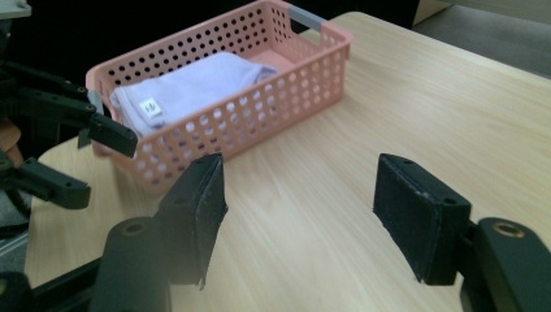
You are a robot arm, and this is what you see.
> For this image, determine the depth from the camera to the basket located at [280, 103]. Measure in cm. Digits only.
32.4
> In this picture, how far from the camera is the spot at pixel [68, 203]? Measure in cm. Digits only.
18.3
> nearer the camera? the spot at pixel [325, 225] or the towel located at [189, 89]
spot at pixel [325, 225]
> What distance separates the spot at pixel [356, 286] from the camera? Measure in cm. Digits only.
22.1
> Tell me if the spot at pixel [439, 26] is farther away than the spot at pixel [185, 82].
Yes
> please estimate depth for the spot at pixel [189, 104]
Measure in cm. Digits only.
35.9
